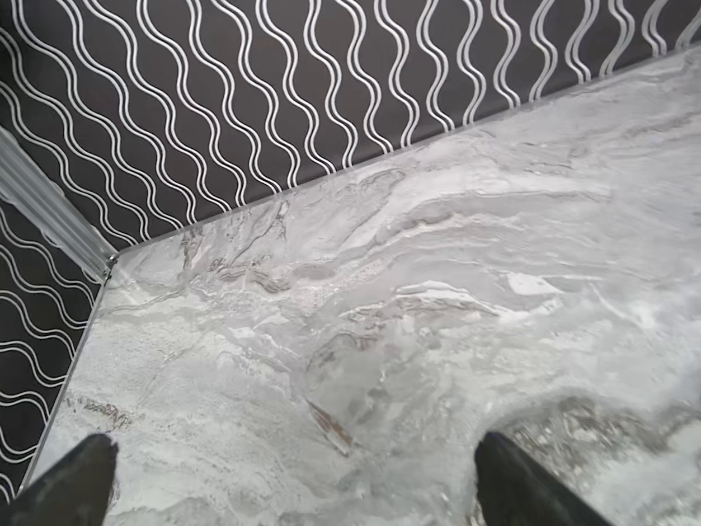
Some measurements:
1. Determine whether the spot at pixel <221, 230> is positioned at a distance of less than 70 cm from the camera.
Yep.
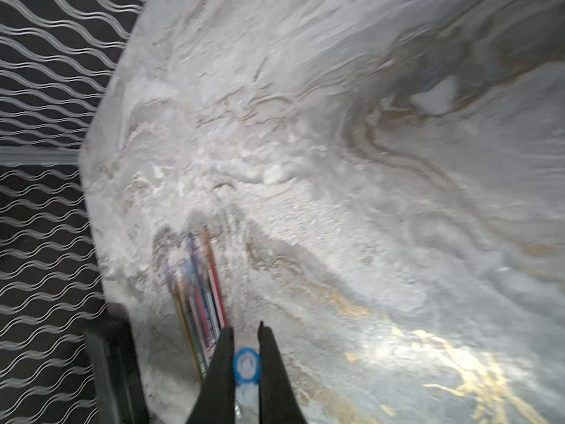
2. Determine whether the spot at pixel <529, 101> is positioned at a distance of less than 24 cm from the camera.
Yep.
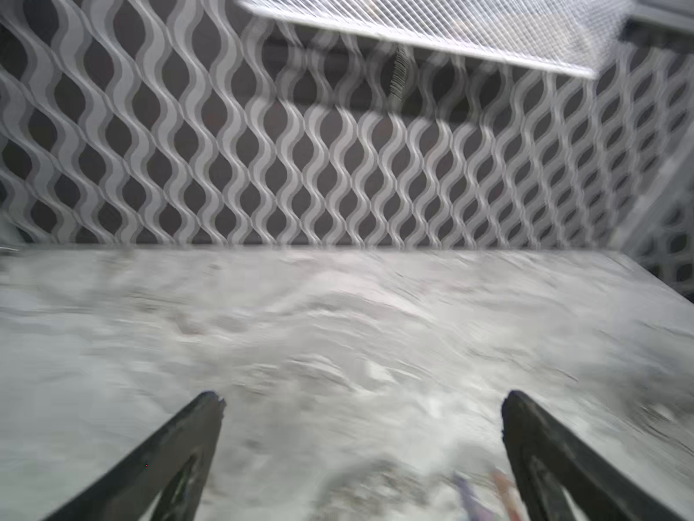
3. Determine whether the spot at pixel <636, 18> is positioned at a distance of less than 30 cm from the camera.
Nope.
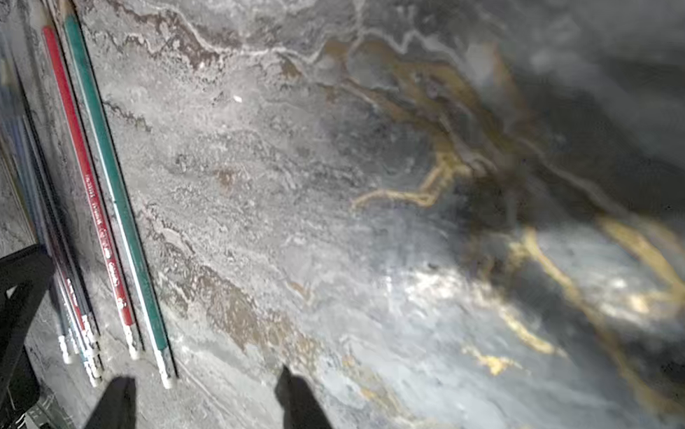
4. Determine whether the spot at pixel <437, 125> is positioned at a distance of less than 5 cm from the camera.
Nope.
